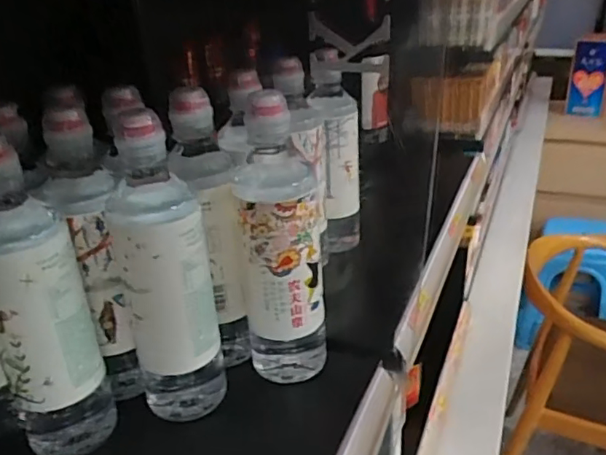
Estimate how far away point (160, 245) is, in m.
0.37
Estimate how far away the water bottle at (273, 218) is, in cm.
43.1
